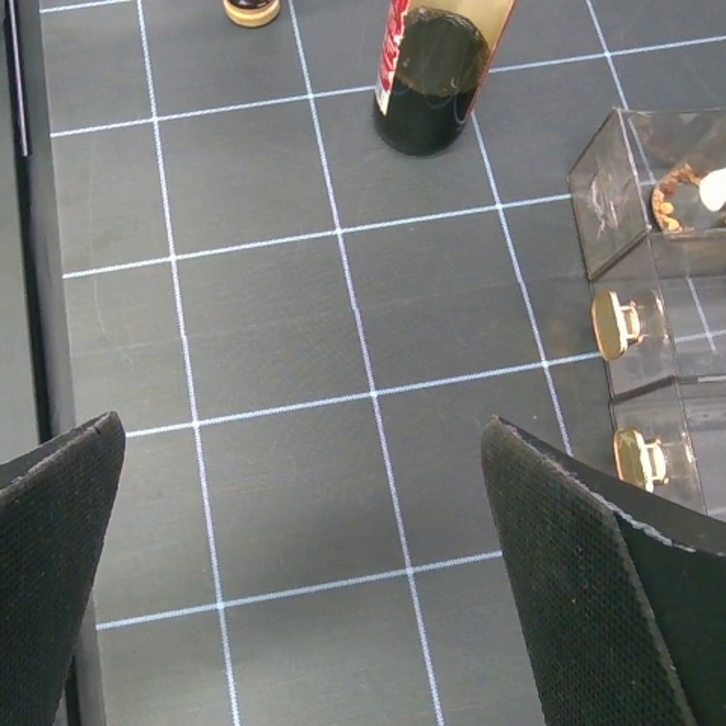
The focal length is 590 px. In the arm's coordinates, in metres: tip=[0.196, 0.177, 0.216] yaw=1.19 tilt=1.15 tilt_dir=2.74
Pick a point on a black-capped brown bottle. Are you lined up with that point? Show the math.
Black-capped brown bottle: pixel (440, 44)
Spot straight below the gripper: (293, 488)
Offset right in the image ≈ 0.074 m
Offset up in the image ≈ 0.219 m
Image right, in the arm's axes = (cos(yaw), sin(yaw)) = (cos(1.19), sin(1.19)) = (0.372, 0.928)
Image up, in the arm's axes = (-sin(yaw), cos(yaw)) = (-0.928, 0.372)
Move = offset right × image right + offset up × image up = 0.074 × (0.372, 0.928) + 0.219 × (-0.928, 0.372) = (-0.176, 0.150) m
New position = tip + move = (0.196, 0.177) + (-0.176, 0.150) = (0.020, 0.327) m
Length of the move = √((-0.176)² + 0.150²) = 0.231 m
Lined up (within 0.02 m)? 0.231 ≥ 0.02, so no
